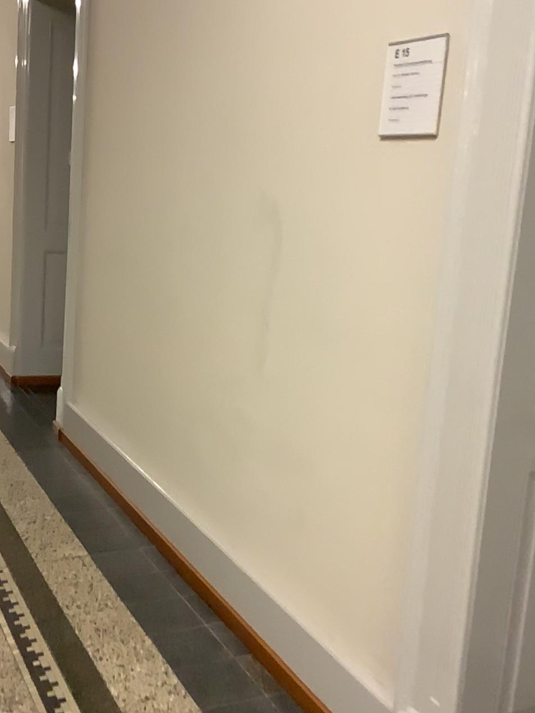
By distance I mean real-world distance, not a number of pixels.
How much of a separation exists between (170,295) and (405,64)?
151cm

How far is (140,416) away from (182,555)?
26.3 inches

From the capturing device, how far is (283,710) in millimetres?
2417

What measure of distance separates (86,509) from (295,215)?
178 cm

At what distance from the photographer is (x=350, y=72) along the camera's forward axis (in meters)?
2.26

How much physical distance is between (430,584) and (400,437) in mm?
344

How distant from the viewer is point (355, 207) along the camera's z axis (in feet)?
7.42

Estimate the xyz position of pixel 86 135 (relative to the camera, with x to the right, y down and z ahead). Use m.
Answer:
(-0.89, -1.09, 4.31)

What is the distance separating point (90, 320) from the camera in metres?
4.20

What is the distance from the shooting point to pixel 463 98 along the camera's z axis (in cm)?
184

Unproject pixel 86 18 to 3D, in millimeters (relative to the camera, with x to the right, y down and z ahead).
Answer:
(-900, -1682, 4335)

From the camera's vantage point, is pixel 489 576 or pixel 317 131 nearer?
pixel 489 576

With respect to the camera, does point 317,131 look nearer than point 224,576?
Yes

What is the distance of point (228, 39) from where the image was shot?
284cm

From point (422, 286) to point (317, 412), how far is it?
0.54m

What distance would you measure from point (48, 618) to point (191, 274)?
1.25m

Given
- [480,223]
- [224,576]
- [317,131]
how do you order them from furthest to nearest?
1. [224,576]
2. [317,131]
3. [480,223]

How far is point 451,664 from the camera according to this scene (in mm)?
1943

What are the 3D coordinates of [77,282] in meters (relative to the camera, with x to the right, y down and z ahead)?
(-0.93, -0.36, 4.30)

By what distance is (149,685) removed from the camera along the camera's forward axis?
2.48m

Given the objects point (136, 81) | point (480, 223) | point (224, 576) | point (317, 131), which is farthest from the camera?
point (136, 81)

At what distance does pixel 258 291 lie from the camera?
2719 millimetres
